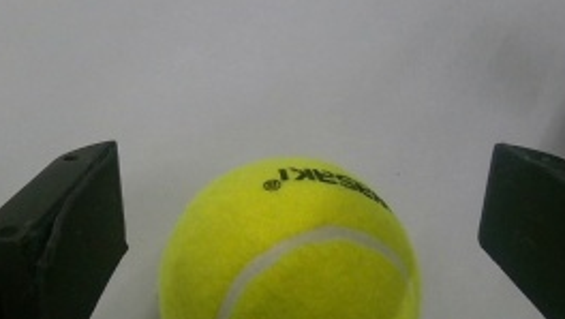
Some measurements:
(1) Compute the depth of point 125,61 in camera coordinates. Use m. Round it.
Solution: 0.18
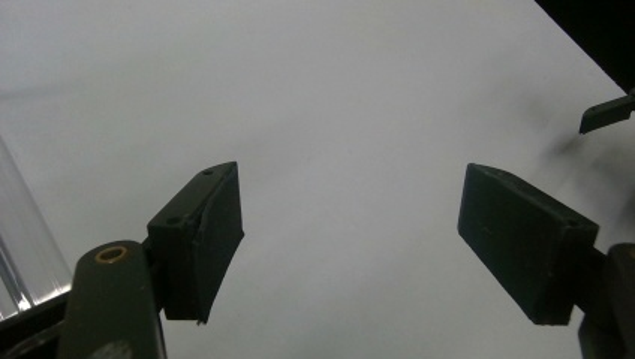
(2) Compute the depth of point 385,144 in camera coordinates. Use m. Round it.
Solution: 0.25
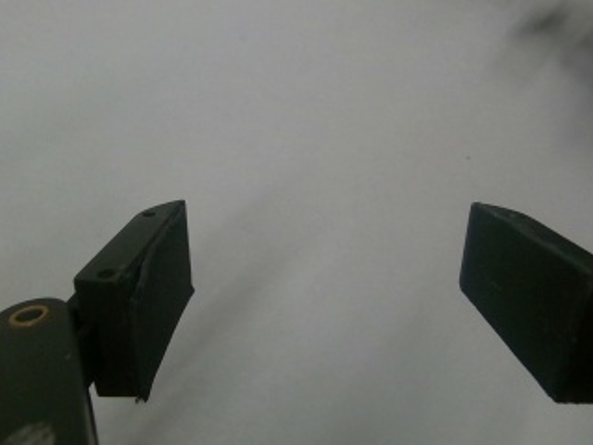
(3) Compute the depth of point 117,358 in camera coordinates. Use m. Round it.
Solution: 0.07
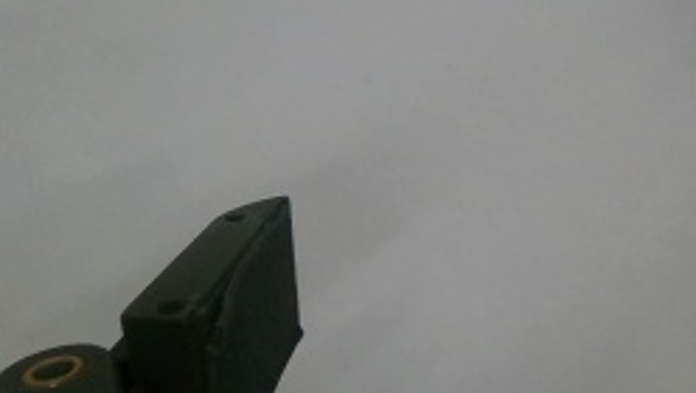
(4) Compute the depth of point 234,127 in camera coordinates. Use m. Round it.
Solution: 0.19
